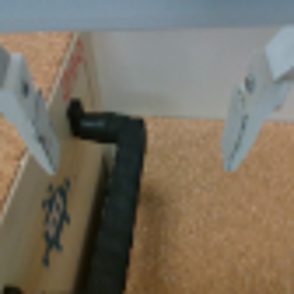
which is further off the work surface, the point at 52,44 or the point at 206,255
point at 52,44
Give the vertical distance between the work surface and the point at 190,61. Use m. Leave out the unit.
0.101
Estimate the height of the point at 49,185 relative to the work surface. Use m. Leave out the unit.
0.156
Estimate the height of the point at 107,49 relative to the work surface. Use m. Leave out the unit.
0.116
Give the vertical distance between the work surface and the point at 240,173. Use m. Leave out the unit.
0.000
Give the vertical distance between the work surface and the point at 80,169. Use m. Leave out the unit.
0.086
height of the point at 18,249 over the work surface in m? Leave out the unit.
0.173
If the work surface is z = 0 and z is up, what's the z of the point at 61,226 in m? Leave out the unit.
0.094
